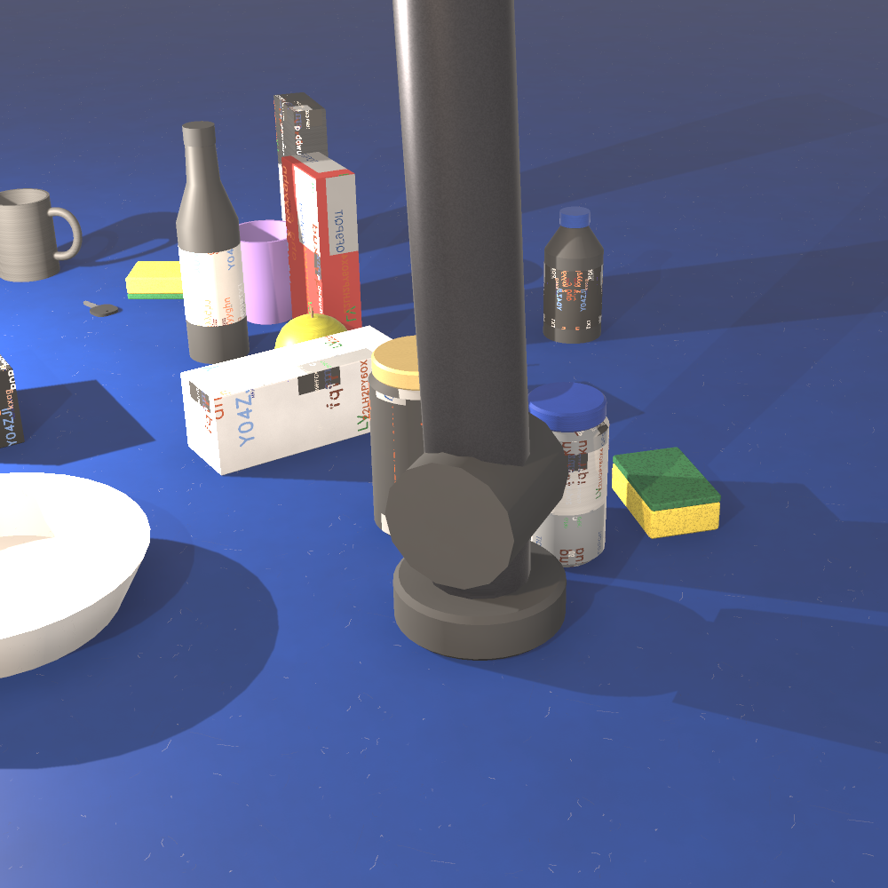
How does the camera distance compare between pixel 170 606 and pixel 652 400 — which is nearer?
pixel 170 606

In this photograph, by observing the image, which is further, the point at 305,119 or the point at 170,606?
the point at 305,119

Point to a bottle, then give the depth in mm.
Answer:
(573,280), 1421 mm

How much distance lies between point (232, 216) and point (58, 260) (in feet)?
1.266

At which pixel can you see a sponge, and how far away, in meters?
(665, 492), 1.102 meters

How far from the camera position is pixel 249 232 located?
1525 millimetres

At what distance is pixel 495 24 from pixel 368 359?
47.4 centimetres

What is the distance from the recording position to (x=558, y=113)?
2.322m

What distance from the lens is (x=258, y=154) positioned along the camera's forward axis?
2.127 m

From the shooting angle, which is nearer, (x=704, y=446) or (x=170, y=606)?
(x=170, y=606)

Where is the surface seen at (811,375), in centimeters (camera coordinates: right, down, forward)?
(35.1, -6.6, 137.1)

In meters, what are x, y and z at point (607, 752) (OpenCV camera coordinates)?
(0.100, 0.188, 0.872)

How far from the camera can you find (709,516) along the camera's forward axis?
110.2 centimetres

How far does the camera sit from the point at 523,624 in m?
0.951

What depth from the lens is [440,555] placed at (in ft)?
3.082

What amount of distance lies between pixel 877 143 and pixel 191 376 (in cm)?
130.5

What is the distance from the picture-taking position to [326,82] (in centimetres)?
255.8

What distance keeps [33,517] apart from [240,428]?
0.185 metres

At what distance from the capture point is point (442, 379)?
900mm
